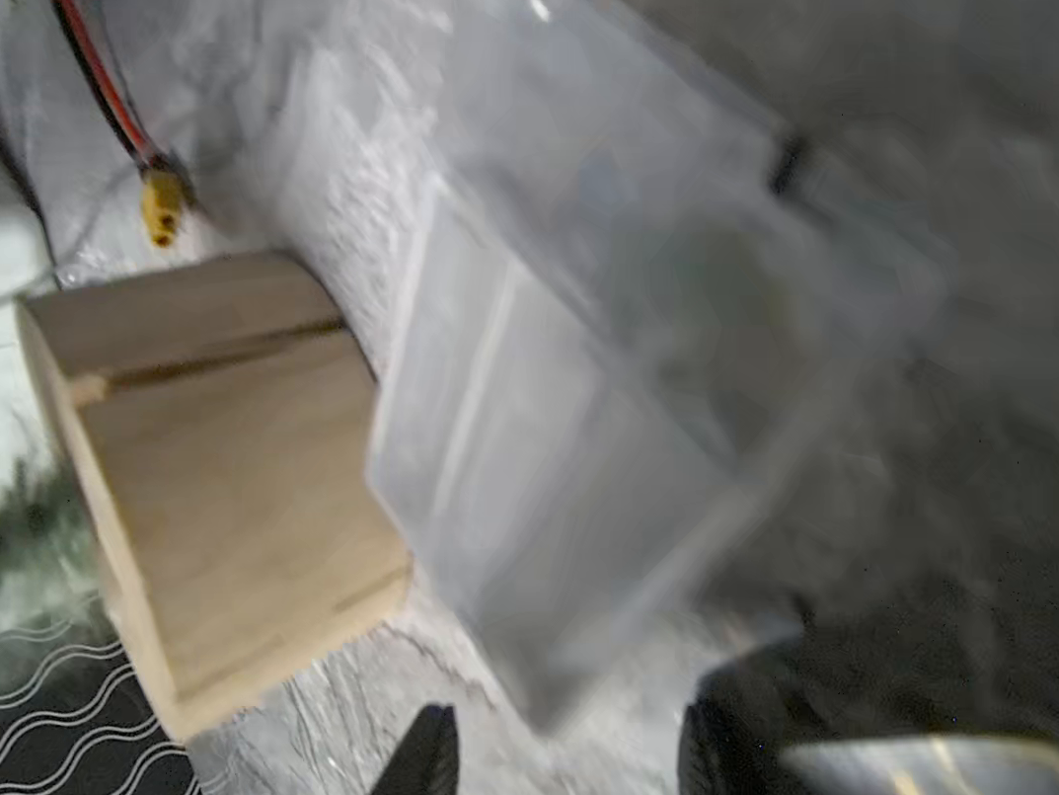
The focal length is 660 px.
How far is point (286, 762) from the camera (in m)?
0.288
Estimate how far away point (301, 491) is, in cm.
13.3
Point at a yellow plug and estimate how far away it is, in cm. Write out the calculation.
Location: (160, 182)
Edges: (163, 166), (163, 248)
Size in pixels = 248 - 166 = 82 px
Physical size: about 2.2 cm
Depth = focal length * physical size / size in pixels = 660 * 2.2 / 82 = 17.7 cm
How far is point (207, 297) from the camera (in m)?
0.139
